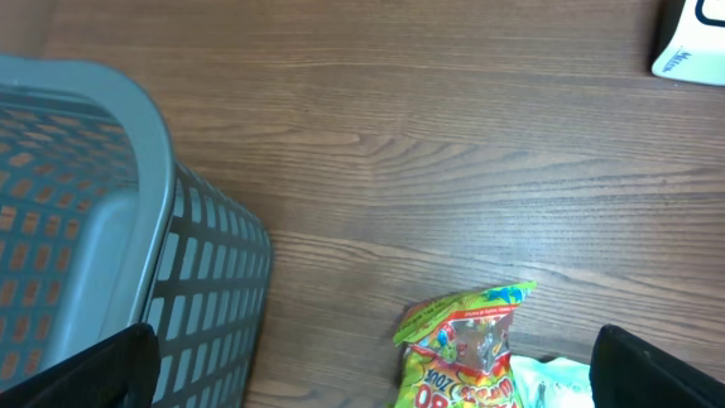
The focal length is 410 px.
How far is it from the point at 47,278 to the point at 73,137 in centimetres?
22.2

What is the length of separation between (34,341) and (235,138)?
30.6 cm

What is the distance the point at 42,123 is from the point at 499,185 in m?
0.406

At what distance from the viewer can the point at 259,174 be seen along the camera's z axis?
495mm

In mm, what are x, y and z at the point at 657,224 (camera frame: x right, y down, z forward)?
(302, 21, 411)

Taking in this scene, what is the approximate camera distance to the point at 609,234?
0.417 m

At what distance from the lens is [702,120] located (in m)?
0.421

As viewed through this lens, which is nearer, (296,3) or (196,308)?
(196,308)

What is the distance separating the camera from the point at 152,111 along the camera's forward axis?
201 mm

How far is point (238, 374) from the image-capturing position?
0.394 m

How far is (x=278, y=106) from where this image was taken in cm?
50.7

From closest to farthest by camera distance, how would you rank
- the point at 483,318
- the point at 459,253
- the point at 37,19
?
the point at 483,318 → the point at 459,253 → the point at 37,19

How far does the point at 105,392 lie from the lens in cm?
6.6

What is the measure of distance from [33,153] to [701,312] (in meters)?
0.638

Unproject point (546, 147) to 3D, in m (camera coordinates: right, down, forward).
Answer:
(0.201, -0.062, 0.444)

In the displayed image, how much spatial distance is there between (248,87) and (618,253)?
0.464 m

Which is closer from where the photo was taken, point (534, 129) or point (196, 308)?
point (196, 308)

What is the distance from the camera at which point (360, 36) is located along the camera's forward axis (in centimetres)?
50.5

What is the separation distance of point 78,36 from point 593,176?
2.280ft

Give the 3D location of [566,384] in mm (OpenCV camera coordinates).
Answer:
(184, 163, 364)

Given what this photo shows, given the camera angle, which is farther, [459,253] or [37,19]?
[37,19]

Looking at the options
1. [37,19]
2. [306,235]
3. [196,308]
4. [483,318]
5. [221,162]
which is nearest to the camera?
[196,308]

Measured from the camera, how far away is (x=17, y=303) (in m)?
0.413
